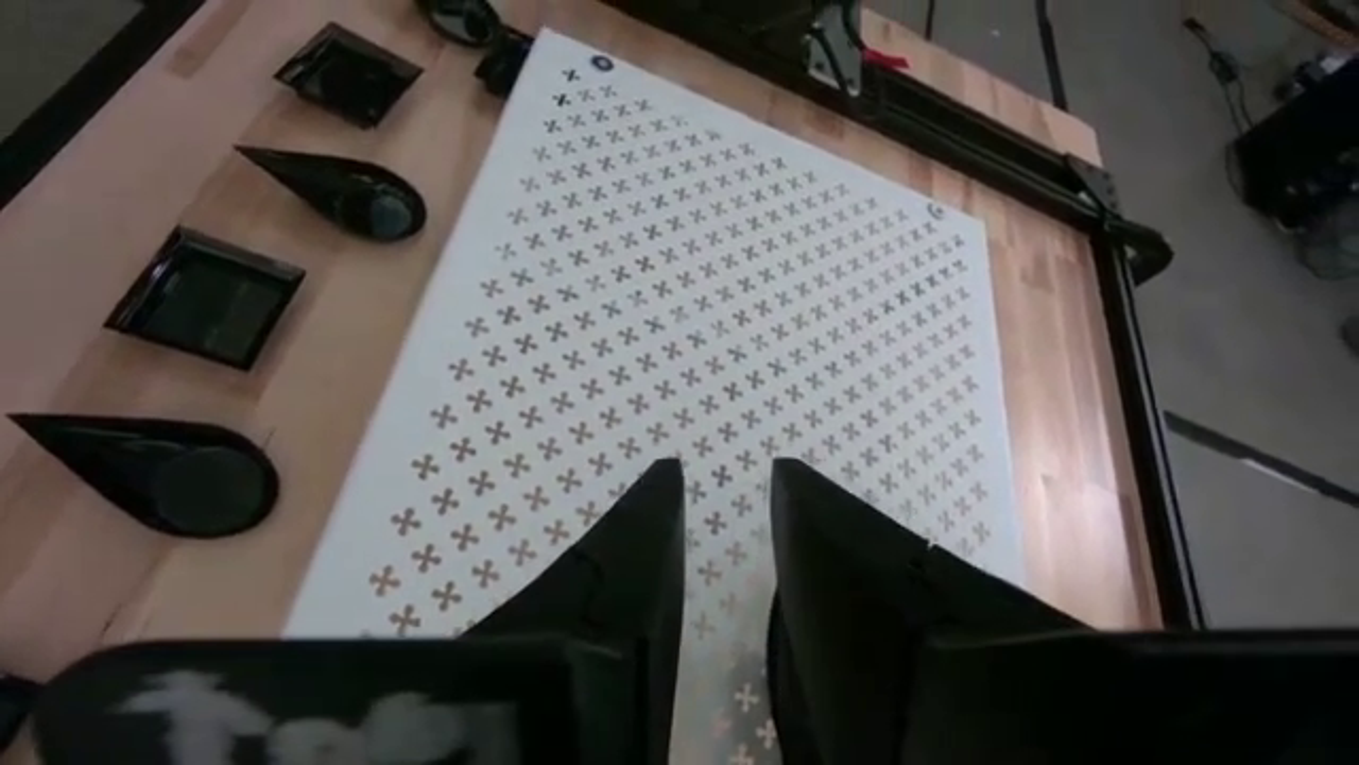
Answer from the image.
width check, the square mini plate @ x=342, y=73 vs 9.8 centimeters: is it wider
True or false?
false
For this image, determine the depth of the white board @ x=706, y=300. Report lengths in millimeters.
I'd say 257 millimeters.
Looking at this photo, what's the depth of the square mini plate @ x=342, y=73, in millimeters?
I'd estimate 416 millimeters.
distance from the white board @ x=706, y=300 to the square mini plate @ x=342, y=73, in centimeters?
Around 31 centimeters.
